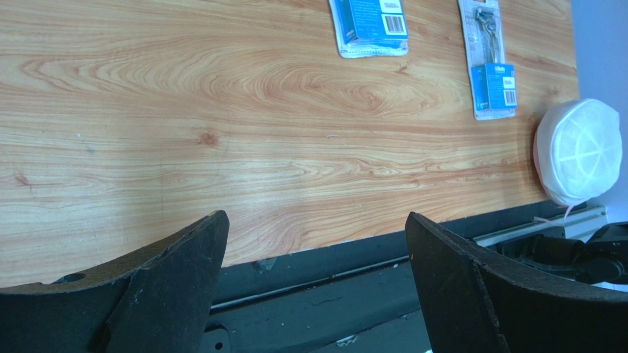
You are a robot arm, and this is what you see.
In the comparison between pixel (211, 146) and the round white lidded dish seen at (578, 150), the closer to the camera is pixel (211, 146).
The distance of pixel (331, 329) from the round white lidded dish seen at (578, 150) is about 465 mm.
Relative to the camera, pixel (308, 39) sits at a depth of 342 mm.
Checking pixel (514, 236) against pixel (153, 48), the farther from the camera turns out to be pixel (514, 236).
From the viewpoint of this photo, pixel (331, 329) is 332 mm away.
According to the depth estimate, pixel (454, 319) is 97 mm from the camera.
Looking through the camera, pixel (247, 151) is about 302 mm away.
